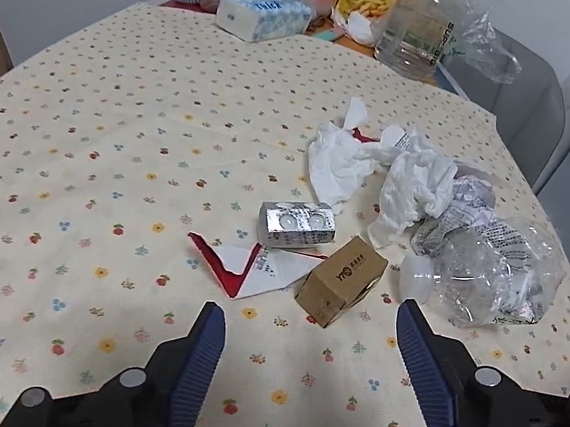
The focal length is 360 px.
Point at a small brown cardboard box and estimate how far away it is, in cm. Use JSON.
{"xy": [339, 281], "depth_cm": 19.4}
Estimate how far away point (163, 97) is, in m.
0.328
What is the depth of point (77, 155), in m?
0.235
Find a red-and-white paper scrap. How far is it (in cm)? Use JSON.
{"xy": [244, 267], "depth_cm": 21.3}
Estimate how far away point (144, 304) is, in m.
0.179
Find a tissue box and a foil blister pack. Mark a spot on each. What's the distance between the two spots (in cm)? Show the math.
Tissue box: pixel (263, 12), depth ~ 46.7 cm
Foil blister pack: pixel (297, 224), depth ~ 21.8 cm
Difference in the image plane ~ 30.8 cm
Depth difference = 46.7 - 21.8 = 24.9 cm
Distance = sqrt(difference in the image plane**2 + depth difference**2) = sqrt(30.8**2 + 24.9**2) = 39.6 cm
